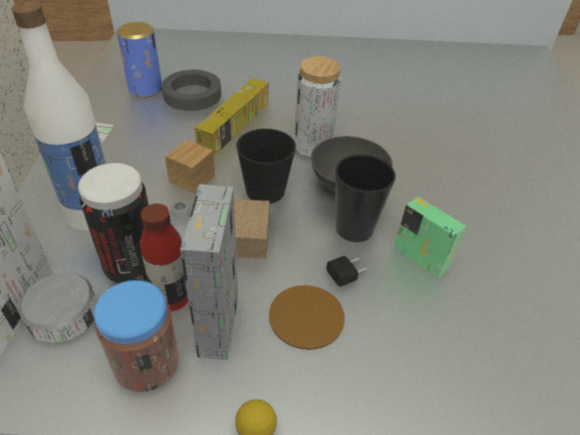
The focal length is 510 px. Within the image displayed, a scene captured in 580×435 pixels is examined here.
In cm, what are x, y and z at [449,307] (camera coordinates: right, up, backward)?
(20.3, -11.5, -65.6)

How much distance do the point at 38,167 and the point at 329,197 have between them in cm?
47.3

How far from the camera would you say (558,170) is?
0.873m

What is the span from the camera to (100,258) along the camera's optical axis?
0.632 metres

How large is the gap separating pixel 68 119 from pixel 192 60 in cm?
54.5

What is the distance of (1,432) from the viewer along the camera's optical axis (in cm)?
51.1

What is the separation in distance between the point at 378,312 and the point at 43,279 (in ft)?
1.366

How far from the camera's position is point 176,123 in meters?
0.926

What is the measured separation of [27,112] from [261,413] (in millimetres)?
439

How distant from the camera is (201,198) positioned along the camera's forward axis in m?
0.505

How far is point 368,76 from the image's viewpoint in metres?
1.077

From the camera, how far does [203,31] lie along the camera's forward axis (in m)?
1.200

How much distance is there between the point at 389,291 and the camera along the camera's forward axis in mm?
670

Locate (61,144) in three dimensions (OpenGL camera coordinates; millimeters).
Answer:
(-281, 90, -620)

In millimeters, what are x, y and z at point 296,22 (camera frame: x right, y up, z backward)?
(15, 445, -1188)

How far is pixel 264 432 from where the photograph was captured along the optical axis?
0.494 meters

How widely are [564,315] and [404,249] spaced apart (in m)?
0.213
